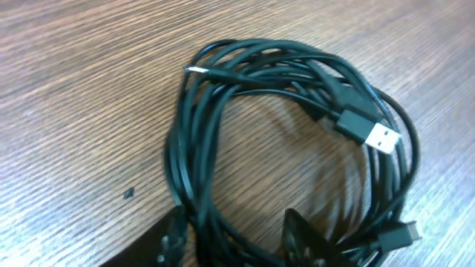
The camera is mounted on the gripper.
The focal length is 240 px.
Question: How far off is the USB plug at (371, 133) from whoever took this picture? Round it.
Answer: 11 cm

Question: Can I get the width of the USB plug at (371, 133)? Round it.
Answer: 1 cm

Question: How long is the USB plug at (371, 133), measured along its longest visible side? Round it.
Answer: 3 cm

